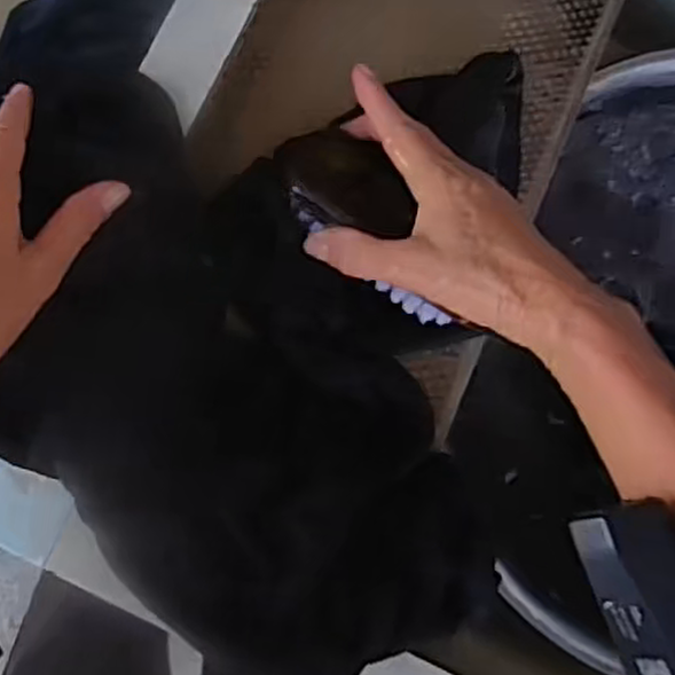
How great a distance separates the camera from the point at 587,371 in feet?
1.237

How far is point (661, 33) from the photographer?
60.9 cm

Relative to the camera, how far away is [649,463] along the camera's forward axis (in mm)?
368

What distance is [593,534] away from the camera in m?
0.342

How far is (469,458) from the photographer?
57.5 cm

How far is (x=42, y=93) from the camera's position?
1.213ft

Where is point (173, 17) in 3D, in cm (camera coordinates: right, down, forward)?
(-8.4, -16.6, 38.7)

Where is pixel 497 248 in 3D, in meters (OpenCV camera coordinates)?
(0.070, -0.045, 0.389)

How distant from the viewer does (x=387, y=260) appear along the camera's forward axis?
0.392 meters

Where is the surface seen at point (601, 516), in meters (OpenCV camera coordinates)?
(0.093, 0.062, 0.341)

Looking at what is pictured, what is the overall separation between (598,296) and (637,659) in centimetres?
14.3

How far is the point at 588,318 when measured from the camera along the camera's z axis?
373 millimetres

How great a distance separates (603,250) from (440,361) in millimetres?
153

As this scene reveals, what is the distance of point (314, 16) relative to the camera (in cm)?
46.0
